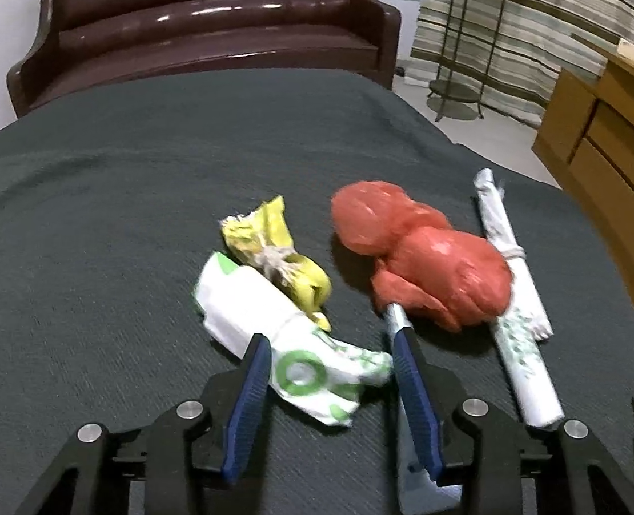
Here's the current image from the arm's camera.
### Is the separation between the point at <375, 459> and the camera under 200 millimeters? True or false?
True.

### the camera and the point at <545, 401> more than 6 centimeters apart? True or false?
True.

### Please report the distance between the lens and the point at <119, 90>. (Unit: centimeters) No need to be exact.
39

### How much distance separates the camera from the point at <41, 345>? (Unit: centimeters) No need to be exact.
13

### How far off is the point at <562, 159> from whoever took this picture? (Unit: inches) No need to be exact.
47

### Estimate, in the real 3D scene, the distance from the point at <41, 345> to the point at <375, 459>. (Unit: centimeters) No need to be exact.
17

